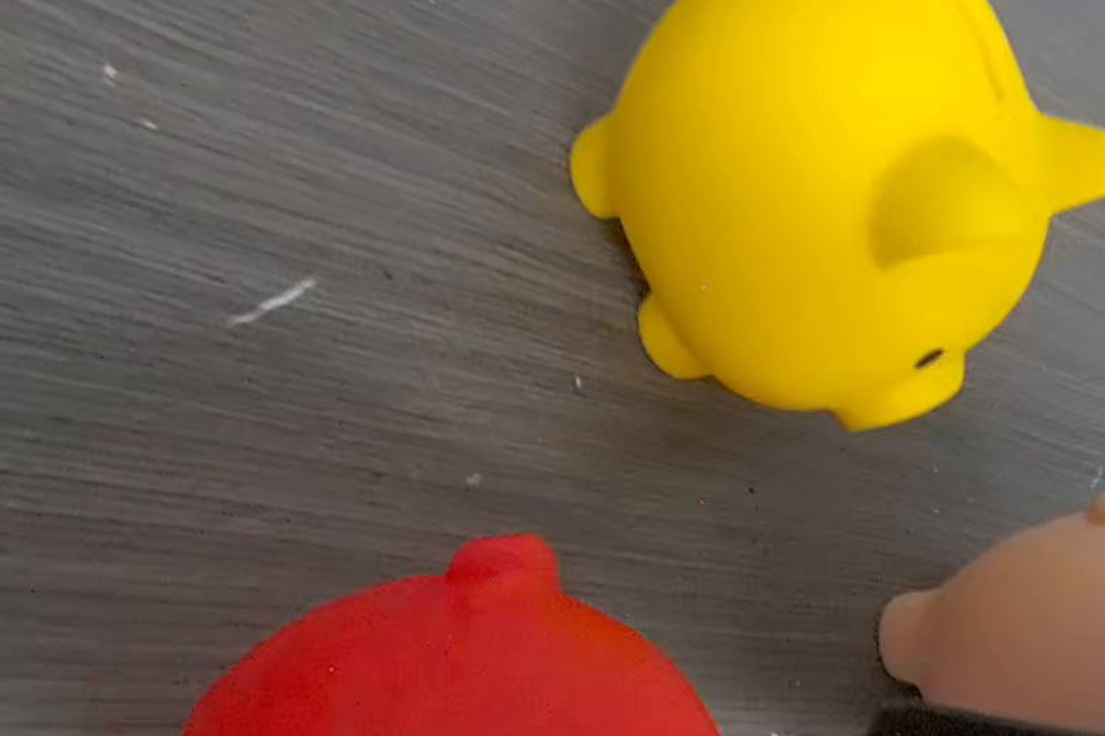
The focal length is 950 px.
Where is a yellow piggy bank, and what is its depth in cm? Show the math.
Position in the image: (831, 171)
Edges: (654, 29), (992, 327)
Span in the image = sqrt((992 - 654)^2 + (327 - 29)^2) = 451 px
Physical span: about 10.5 cm
Distance from the camera = focal length * physical span / span in the image = 950 * 10.5 / 451 = 22.1 cm
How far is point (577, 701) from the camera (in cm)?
13.9
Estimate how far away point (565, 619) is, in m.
0.15
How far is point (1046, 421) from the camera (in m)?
0.39
